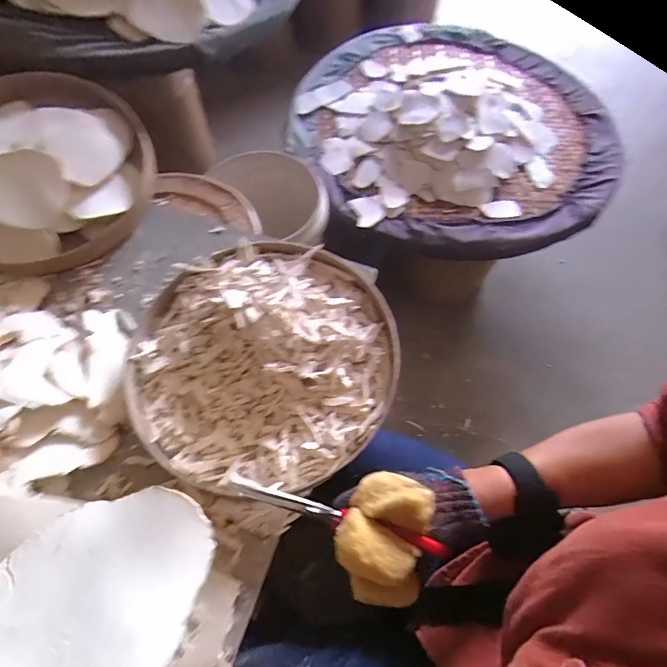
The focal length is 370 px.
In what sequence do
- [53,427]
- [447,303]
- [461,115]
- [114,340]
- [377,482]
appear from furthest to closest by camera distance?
[447,303], [461,115], [114,340], [53,427], [377,482]

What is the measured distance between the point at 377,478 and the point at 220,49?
918mm

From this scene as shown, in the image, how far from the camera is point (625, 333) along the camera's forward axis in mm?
1121

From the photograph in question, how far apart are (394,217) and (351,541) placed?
2.401 ft

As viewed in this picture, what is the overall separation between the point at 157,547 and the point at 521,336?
3.303ft

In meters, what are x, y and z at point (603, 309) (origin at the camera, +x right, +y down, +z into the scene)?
(0.810, -0.073, 1.124)

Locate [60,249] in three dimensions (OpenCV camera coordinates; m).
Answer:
(-0.371, -0.114, 0.509)

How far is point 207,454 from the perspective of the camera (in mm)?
403

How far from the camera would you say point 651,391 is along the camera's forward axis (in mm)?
1035

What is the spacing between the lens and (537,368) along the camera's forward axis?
1.016 metres

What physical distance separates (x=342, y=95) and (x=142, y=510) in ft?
3.569

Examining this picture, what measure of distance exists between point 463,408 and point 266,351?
2.338 ft

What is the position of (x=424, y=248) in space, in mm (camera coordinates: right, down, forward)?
(200, -186, 825)

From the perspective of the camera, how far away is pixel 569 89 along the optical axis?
92.0cm

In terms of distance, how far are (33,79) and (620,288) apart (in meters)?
1.470

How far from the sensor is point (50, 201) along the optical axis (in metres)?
0.496

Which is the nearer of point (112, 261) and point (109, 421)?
point (109, 421)

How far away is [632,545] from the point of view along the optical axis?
0.667 ft

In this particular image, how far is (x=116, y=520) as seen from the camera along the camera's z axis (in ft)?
0.893

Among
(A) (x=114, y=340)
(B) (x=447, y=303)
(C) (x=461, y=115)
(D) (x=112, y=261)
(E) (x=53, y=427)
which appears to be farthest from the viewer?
(B) (x=447, y=303)

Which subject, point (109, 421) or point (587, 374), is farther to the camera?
point (587, 374)

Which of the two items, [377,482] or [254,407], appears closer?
[377,482]

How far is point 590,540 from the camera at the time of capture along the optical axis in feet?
0.747
